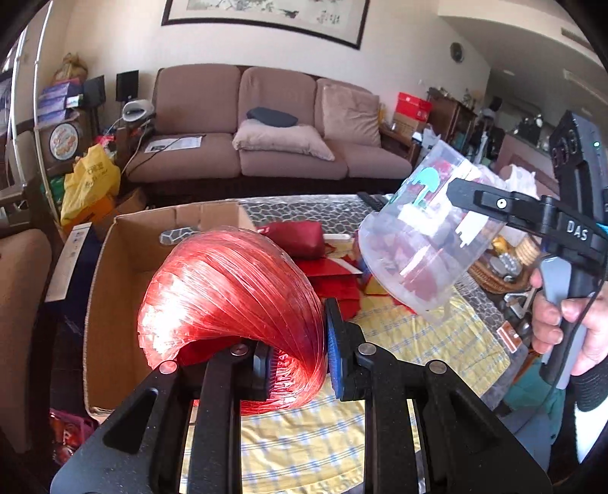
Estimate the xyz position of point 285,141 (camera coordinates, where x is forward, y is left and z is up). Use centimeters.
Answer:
(111.2, 8.3, 52.3)

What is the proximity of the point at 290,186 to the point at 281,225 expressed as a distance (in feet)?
2.73

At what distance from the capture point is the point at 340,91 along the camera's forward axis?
1.58m

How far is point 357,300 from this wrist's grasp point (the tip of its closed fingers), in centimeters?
31.5

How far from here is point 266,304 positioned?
8.4 centimetres

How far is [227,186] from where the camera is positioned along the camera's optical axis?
1159mm

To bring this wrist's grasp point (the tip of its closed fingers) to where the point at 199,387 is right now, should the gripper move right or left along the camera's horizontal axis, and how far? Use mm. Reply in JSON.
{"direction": "left", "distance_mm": 33}

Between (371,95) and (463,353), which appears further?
(371,95)

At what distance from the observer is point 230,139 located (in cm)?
126.2

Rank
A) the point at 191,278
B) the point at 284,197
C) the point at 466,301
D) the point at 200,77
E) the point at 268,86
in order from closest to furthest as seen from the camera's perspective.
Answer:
the point at 191,278 → the point at 466,301 → the point at 284,197 → the point at 200,77 → the point at 268,86

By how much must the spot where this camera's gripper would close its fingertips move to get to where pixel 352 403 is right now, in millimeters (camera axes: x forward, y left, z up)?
(163, -77, -209)

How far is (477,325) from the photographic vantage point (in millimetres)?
447

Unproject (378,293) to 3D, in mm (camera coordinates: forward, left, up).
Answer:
(492, -169, -108)

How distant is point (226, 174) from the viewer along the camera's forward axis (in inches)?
43.64

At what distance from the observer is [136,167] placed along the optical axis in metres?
0.89

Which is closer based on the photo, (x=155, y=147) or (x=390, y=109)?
(x=155, y=147)

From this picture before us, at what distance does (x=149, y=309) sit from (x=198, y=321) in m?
0.03

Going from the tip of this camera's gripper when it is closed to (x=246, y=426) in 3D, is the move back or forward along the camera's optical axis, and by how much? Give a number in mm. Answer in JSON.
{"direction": "forward", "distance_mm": 115}

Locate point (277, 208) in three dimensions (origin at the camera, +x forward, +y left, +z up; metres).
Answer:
(0.713, 0.075, 0.112)

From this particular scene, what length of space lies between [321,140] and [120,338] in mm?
1226

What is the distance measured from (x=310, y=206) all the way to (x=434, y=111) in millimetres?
2494

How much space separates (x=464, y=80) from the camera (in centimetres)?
214.3

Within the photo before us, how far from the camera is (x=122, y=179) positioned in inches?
35.02

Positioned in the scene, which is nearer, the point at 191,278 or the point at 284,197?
the point at 191,278

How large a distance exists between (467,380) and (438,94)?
9.710ft

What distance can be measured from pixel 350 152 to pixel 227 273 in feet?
5.16

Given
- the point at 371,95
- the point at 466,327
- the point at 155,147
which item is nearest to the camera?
the point at 466,327
